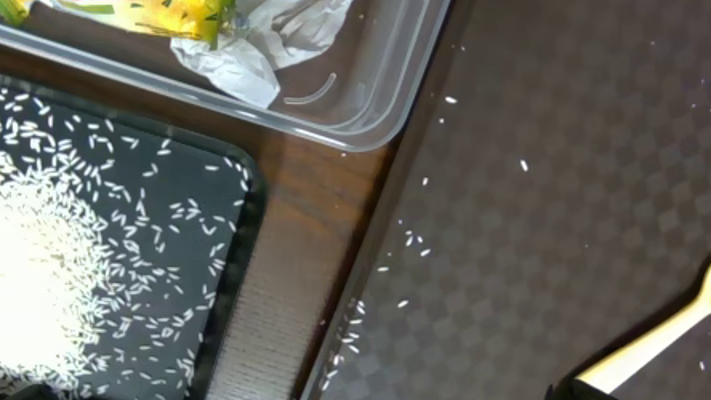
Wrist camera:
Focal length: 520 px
Tell me how far into the scene the tub located at <345, 104> sits, measured from the camera. Use inches.
About 11.3 inches

Along the viewing direction, how far away is pixel <602, 360> (inches)?
About 13.3 inches

What distance is pixel <96, 252> from the camera at (inches)?
About 10.6 inches

Depth to pixel <311, 7>, please. Use inches.
About 9.3 inches

Compute the depth of pixel <180, 191> in camera coordinates. Use inches.
About 10.8 inches

